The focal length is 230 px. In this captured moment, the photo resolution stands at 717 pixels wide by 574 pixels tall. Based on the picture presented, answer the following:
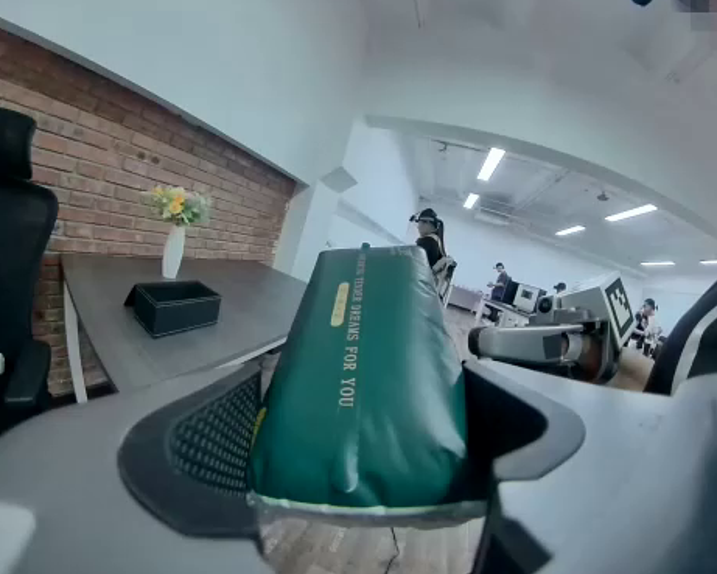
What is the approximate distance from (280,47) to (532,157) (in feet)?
5.49

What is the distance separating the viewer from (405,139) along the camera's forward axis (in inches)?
115.33

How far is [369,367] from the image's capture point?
0.330 feet

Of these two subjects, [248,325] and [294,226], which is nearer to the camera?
[248,325]

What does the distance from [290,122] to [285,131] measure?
64 mm

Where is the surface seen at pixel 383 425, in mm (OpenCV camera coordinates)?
(9, 51, 82)

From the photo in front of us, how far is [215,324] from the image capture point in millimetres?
601

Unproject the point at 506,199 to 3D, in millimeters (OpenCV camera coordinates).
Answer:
(3113, -1758, 4210)

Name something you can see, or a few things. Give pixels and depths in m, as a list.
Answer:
- green packet (366,369): 0.101 m

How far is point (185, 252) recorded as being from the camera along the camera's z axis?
99.8 centimetres

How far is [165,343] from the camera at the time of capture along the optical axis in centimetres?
43.6

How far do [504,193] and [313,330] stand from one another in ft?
16.89

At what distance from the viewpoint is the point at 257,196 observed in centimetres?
128.5

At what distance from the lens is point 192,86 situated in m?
0.58

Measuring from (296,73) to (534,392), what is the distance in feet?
5.10

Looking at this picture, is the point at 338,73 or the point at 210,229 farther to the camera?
the point at 338,73

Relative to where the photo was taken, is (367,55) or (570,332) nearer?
(570,332)

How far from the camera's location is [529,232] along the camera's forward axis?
14.786 ft
